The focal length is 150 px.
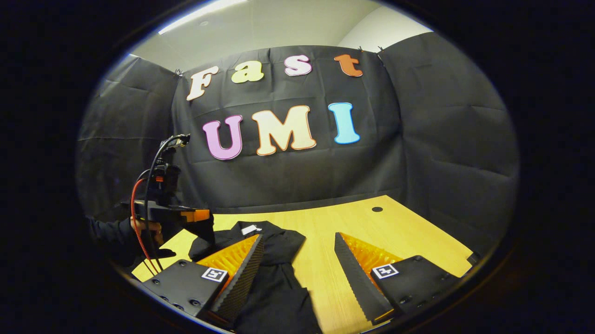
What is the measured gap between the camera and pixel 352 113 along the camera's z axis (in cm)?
80.3

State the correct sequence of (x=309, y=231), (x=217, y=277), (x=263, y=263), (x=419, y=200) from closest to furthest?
(x=217, y=277) → (x=263, y=263) → (x=309, y=231) → (x=419, y=200)

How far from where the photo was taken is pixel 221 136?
865mm

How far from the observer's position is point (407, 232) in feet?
1.229

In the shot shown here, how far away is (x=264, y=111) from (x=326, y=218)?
0.760 m

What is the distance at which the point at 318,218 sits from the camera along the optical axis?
0.612 metres

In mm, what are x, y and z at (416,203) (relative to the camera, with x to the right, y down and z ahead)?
(833, 175, 797)

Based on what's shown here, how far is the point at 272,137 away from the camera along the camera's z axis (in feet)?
2.811

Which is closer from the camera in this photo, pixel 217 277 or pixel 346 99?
pixel 217 277

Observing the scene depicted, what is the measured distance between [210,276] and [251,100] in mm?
1020

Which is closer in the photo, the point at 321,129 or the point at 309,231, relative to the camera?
the point at 309,231

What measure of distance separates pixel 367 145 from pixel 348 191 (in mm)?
346

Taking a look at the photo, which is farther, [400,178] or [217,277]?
[400,178]

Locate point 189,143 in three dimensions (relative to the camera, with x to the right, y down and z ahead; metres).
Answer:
(-0.747, -0.307, 0.876)

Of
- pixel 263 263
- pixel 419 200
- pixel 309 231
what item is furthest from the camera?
pixel 419 200

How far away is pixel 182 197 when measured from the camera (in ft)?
3.084

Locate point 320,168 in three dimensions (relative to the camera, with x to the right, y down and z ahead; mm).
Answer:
(149, -86, 885)

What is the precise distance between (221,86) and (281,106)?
509mm

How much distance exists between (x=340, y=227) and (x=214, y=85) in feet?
4.163

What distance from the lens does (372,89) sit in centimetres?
75.2

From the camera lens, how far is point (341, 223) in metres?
0.540

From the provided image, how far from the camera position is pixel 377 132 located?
81.4 centimetres

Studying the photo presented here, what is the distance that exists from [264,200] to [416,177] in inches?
39.94
